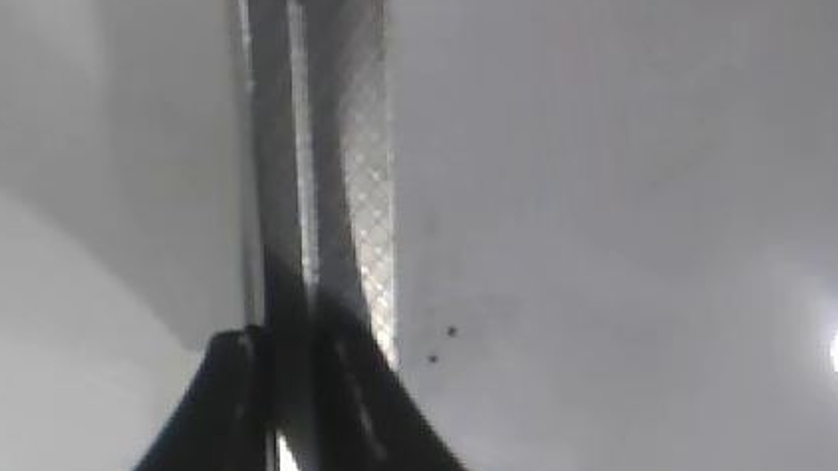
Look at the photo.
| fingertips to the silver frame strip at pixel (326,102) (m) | 0.042 |
